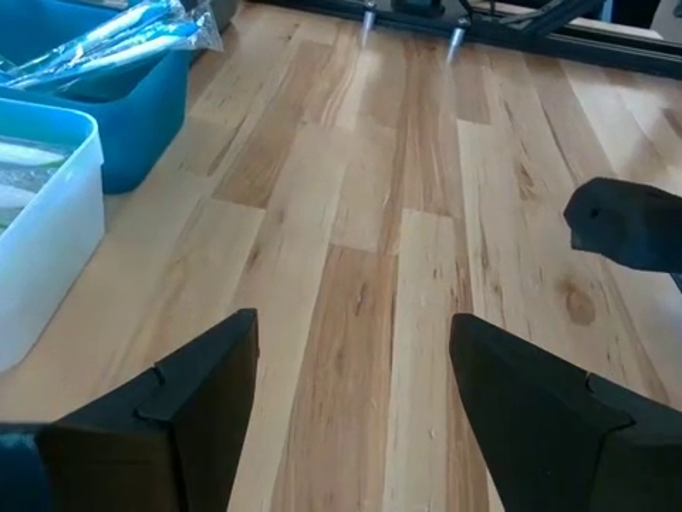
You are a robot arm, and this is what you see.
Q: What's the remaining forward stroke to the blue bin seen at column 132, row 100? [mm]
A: 174
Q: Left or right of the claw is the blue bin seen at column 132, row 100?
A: left
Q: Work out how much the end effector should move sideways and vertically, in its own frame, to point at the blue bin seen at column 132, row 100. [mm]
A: left: 112 / up: 52
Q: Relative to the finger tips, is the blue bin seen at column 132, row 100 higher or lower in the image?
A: higher
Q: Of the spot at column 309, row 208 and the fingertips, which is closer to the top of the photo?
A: the spot at column 309, row 208
